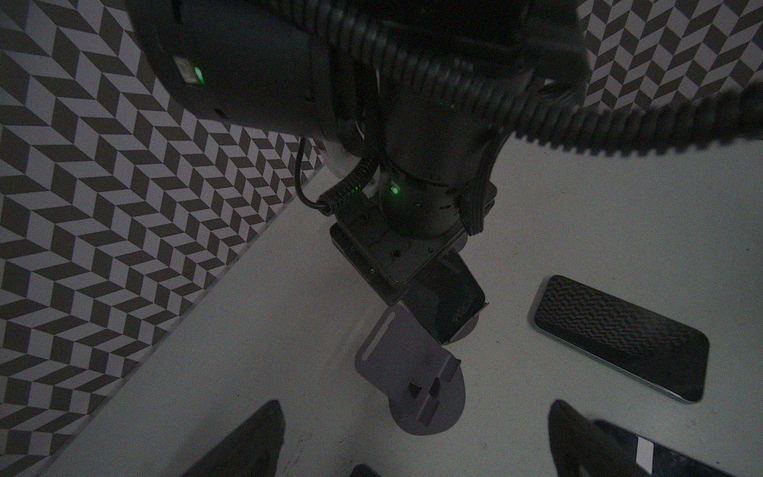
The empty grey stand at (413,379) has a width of 6.2 cm.
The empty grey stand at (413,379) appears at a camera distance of 22.6 cm.
